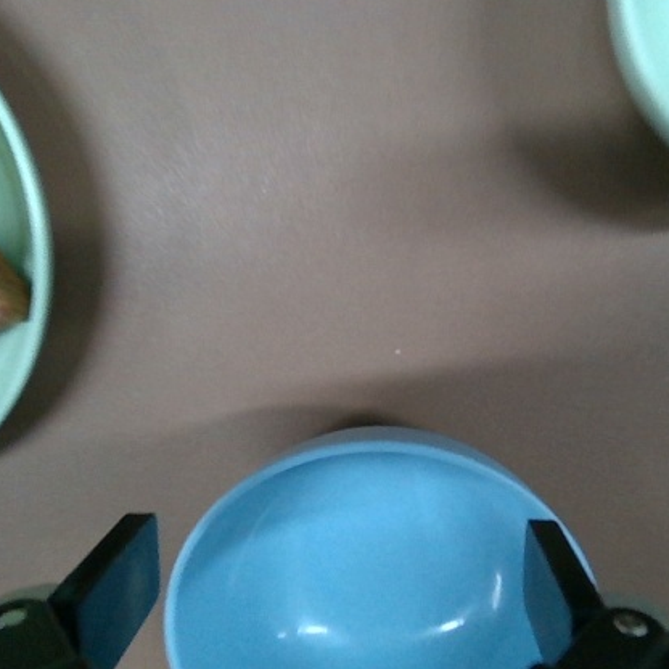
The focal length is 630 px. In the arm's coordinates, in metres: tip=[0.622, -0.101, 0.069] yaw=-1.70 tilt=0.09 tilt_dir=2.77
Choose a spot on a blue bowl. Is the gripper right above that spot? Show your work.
Blue bowl: pixel (373, 570)
Where the gripper would land: (354, 471)
Gap right in the image ~ 0.005 m
Gap up in the image ~ -0.041 m
Image right, in the arm's axes = (cos(yaw), sin(yaw)) = (cos(-1.70), sin(-1.70)) = (-0.129, -0.992)
Image up, in the arm's axes = (-sin(yaw), cos(yaw)) = (0.992, -0.129)
Move = gap right * image right + gap up * image up = 0.005 * (-0.129, -0.992) + (-0.041) * (0.992, -0.129) = (-0.041, 0.000) m
Goal = tip + move = (0.622, -0.101) + (-0.041, 0.000) = (0.581, -0.101) m
Length of the move = sqrt((-0.041)**2 + 0.000**2) = 0.041 m
Lined up (within 0.02 m)? 0.041 >= 0.02, so no
